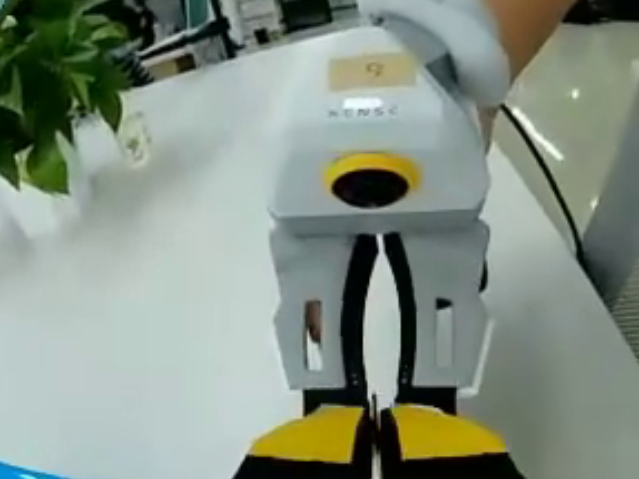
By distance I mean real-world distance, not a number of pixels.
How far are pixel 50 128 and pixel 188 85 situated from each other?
0.929 meters

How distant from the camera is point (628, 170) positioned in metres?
0.258

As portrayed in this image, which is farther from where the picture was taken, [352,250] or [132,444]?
[132,444]

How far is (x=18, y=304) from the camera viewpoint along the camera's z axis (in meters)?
0.449

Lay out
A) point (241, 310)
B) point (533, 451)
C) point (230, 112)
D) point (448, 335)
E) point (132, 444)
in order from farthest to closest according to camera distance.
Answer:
point (230, 112) > point (241, 310) > point (132, 444) > point (533, 451) > point (448, 335)

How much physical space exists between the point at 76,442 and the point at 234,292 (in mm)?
174

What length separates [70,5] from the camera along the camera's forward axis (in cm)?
52.0

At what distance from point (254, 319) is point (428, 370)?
20.0cm

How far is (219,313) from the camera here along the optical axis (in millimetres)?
358

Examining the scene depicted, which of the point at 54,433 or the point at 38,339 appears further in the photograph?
the point at 38,339

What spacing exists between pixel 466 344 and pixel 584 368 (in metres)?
0.115

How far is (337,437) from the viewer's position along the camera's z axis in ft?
0.321

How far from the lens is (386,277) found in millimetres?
342

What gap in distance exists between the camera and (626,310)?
26.0 centimetres

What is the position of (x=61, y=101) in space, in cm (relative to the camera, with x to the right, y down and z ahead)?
(-33.1, -16.4, 51.2)

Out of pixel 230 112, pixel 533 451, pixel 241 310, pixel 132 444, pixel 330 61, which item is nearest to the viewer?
pixel 330 61

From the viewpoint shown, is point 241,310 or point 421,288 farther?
point 241,310

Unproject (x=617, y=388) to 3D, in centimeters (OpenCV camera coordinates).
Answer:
(15.3, 8.3, 20.2)

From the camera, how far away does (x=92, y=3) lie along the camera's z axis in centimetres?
55.2

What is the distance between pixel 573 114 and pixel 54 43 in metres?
2.886

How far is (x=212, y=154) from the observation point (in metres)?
0.701

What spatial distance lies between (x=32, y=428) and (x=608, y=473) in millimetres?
365

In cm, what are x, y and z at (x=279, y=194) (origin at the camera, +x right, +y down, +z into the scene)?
(-1.3, -1.4, 14.9)
